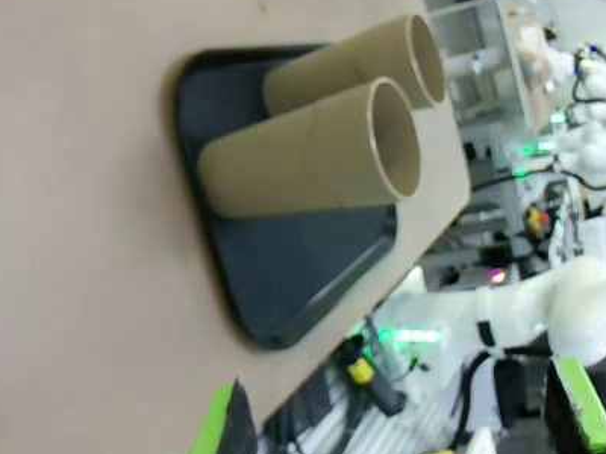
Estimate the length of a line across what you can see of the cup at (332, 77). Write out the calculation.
Physical span ~ 17.0 cm
Endpoints: (262, 92), (440, 56)
Span in pixels = sqrt((440 - 262)**2 + (92 - 56)**2) = 182 px
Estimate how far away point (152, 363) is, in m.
0.349
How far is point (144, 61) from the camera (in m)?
0.389
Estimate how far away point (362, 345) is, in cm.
82.5
